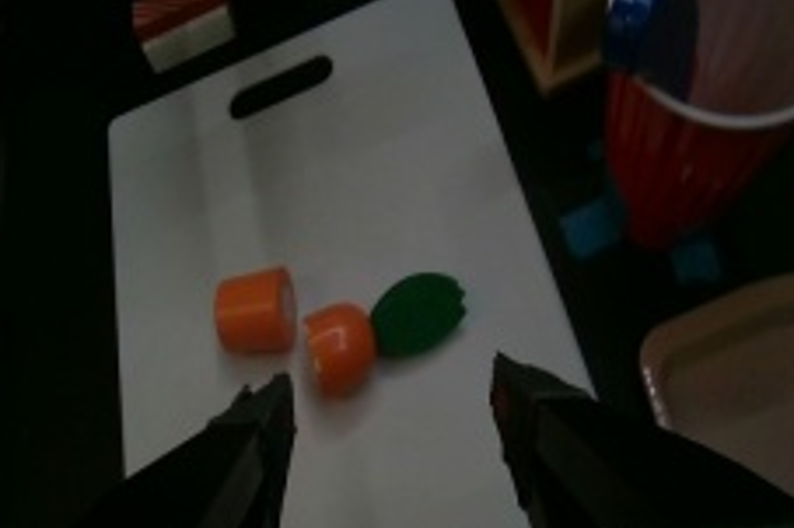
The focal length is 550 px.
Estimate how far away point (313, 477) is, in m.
0.312
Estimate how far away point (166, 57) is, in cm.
44.5
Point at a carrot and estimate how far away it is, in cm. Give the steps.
Position in the image: (330, 326)
Edges: (308, 359), (372, 343)
Span in the image = √((372 − 308)² + (359 − 343)²) = 66 px
Real span ≈ 3.7 cm
Depth = focal length × real span ÷ span in the image = 550 × 3.7 ÷ 66 = 30.8 cm
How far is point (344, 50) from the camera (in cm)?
42.1
